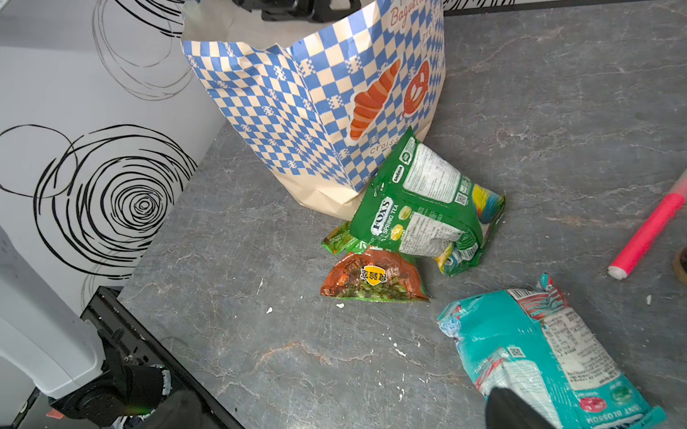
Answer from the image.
Q1. I'd like the distance from the camera to the red-orange packet at (373, 279). Round it.
A1. About 36 cm from the camera.

Q2. Estimate how far from the lens the green packet at (426, 204) is. Round it.
A2. Somewhere near 33 cm.

Q3. Where along the depth axis is the red marker pen at (654, 222), counting from the camera? Round it.
A3. 30 cm.

Q4. How far does the camera sit from the teal packet at (549, 360)? Round it.
A4. 26 cm.

Q5. how far away is the spot at pixel (245, 83) from the camera in this shot
Round it.
A5. It's roughly 31 cm from the lens.

Q6. is the spot at pixel (75, 66) more distant from the lens than the spot at pixel (5, 340)
A6. yes

Q7. Please tell me the depth of the spot at pixel (174, 317) as seen from the camera. Round it.
A7. Looks like 53 cm.

Q8. Relative to the camera, is the spot at pixel (435, 156) nearer than the spot at pixel (400, 75)?
A8. no

